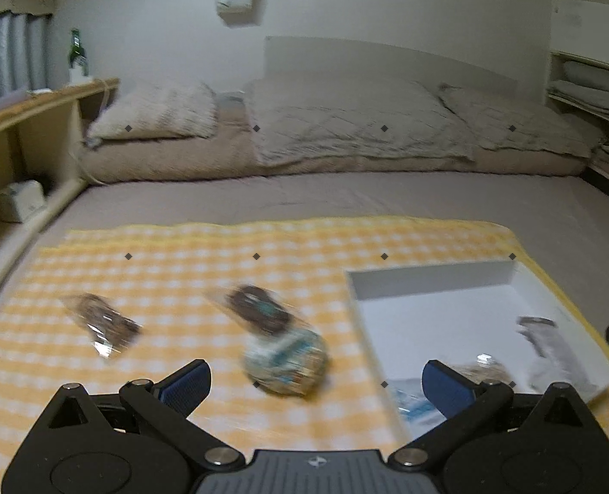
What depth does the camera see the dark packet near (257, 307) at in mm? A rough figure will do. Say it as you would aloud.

four hundred twelve millimetres

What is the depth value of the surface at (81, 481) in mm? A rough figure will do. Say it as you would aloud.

thirty-eight millimetres

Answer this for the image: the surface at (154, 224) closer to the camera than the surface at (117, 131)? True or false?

true

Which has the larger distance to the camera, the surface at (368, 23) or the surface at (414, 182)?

the surface at (368, 23)

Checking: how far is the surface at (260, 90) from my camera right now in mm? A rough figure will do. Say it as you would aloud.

nine hundred sixty-one millimetres

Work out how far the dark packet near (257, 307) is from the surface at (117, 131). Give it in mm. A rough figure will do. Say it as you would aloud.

seven hundred ten millimetres

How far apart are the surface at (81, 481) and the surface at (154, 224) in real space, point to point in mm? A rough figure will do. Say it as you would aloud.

six hundred thirty-seven millimetres

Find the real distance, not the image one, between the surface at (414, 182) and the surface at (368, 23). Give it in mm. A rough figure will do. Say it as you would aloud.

seven hundred eight millimetres

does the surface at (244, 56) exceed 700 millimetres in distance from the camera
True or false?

true

